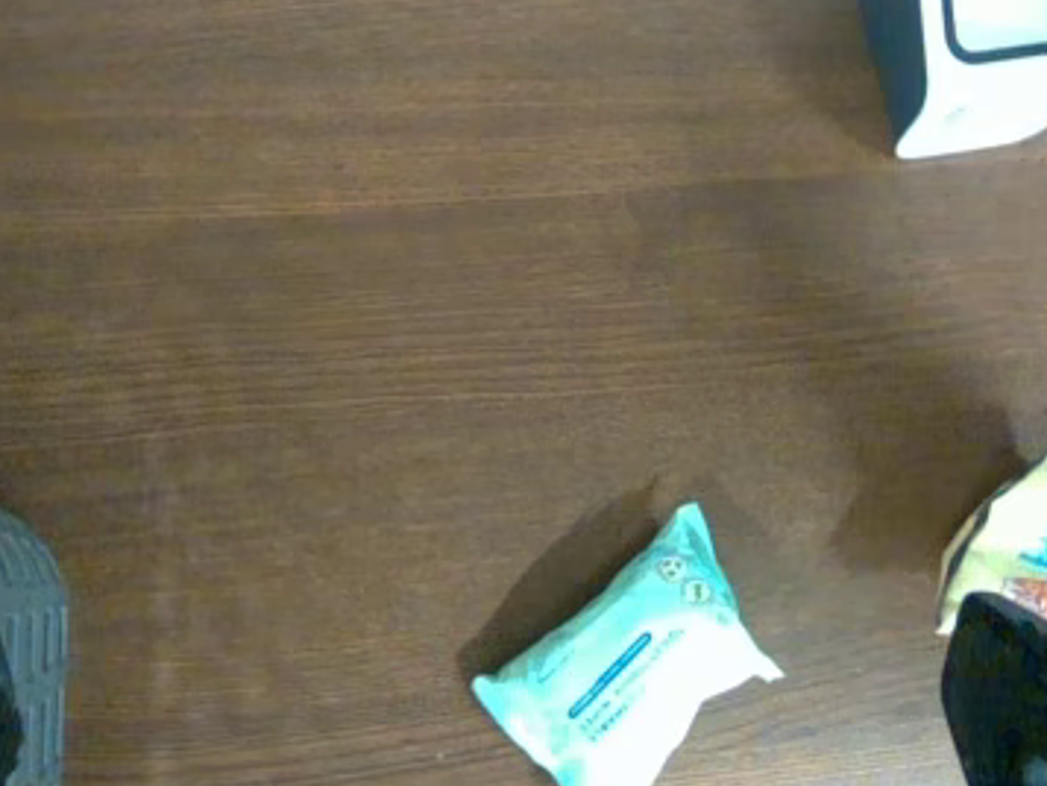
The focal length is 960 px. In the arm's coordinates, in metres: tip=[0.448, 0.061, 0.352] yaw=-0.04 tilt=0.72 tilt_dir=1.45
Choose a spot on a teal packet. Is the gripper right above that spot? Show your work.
Teal packet: pixel (593, 699)
Going straight down, the gripper lands at: (425, 588)
Offset right in the picture ≈ 0.074 m
Offset up in the picture ≈ -0.045 m
Picture right, in the arm's axes = (cos(yaw), sin(yaw)) = (cos(-0.04), sin(-0.04)) = (0.999, -0.040)
Picture up, in the arm's axes = (-sin(yaw), cos(yaw)) = (0.040, 0.999)
Move = offset right × picture right + offset up × picture up = 0.074 × (0.999, -0.040) + (-0.045) × (0.040, 0.999) = (0.072, -0.048) m
New position = tip + move = (0.448, 0.061) + (0.072, -0.048) = (0.520, 0.013) m
Length of the move = √(0.072² + (-0.048)²) = 0.087 m
Lined up (within 0.02 m)? 0.087 ≥ 0.02, so no
